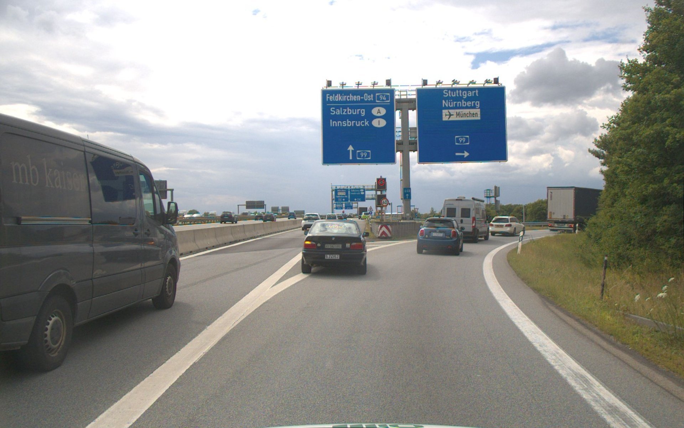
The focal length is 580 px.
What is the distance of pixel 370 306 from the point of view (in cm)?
960

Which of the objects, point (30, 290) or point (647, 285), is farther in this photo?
point (647, 285)

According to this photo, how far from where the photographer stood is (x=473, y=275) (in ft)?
49.1

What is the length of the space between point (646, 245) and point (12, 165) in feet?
58.2

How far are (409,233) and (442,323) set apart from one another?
98.5 feet

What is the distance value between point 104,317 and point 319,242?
7.53 m

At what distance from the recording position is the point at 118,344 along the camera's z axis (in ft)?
22.0

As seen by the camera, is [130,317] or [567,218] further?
[567,218]

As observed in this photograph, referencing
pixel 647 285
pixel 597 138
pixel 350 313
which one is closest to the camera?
pixel 350 313

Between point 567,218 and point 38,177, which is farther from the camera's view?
point 567,218

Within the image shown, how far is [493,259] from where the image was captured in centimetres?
2091

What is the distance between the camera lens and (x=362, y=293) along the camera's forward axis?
36.9 ft

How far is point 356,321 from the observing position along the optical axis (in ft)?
27.0

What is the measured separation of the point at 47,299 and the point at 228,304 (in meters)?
4.63

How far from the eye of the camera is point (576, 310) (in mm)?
9267

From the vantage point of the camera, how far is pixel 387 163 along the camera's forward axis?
44.7m

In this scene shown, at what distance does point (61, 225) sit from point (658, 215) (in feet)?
51.6

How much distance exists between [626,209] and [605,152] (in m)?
7.19

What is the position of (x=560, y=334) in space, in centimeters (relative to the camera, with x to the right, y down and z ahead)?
(277, 153, 749)

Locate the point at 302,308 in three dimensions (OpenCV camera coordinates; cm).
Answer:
(-73, 152, 940)

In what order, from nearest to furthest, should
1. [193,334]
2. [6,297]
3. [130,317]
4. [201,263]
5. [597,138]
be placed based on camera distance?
[6,297] → [193,334] → [130,317] → [201,263] → [597,138]

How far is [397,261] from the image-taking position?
19.1 m

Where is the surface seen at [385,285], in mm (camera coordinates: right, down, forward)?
(832, 1552, 12489)
